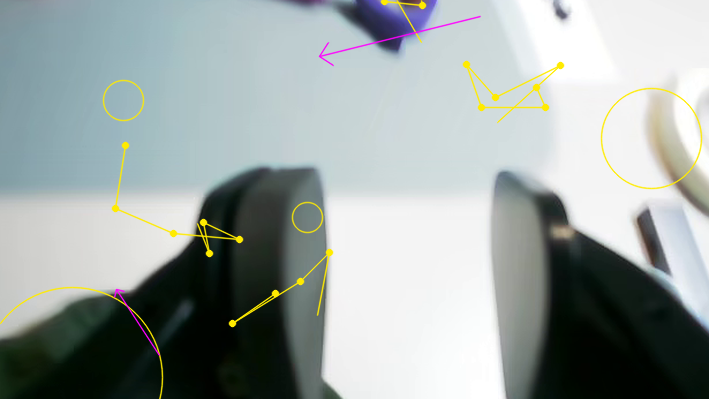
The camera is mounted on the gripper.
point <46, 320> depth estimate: 26.4 centimeters.
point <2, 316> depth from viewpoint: 26.3 centimeters.
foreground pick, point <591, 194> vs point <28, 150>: Point <28, 150>.
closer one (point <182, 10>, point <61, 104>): Point <61, 104>.
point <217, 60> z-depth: 35.8 centimeters.
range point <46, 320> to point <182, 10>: 18.7 centimeters.
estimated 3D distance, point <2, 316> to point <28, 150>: 8.0 centimeters.
